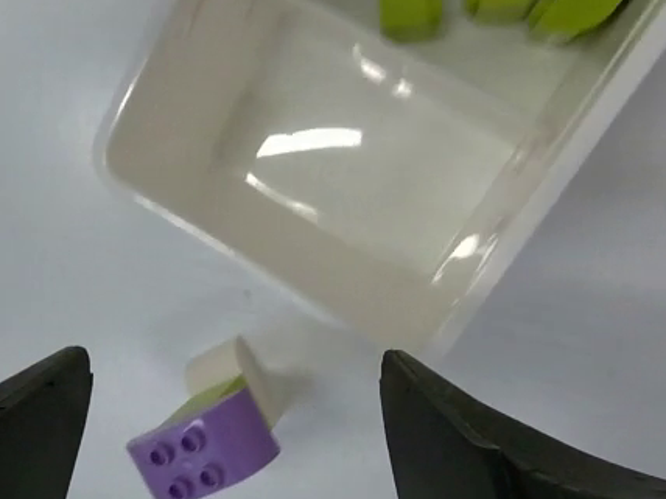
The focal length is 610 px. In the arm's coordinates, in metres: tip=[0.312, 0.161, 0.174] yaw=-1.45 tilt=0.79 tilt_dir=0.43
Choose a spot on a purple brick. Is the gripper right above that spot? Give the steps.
Purple brick: pixel (196, 456)
Going straight down, the gripper lands at: (341, 286)
Gap right in the image ≈ -0.045 m
Gap up in the image ≈ -0.061 m
Image right, in the arm's axes = (cos(yaw), sin(yaw)) = (cos(-1.45), sin(-1.45)) = (0.121, -0.993)
Image up, in the arm's axes = (-sin(yaw), cos(yaw)) = (0.993, 0.121)
Move = gap right · image right + gap up · image up = -0.045 · (0.121, -0.993) + (-0.061) · (0.993, 0.121) = (-0.066, 0.037) m
Goal = tip + move = (0.312, 0.161) + (-0.066, 0.037) = (0.246, 0.198) m
Length of the move = √((-0.066)² + 0.037²) = 0.076 m
Lined up (within 0.02 m)? 0.076 ≥ 0.02, so no
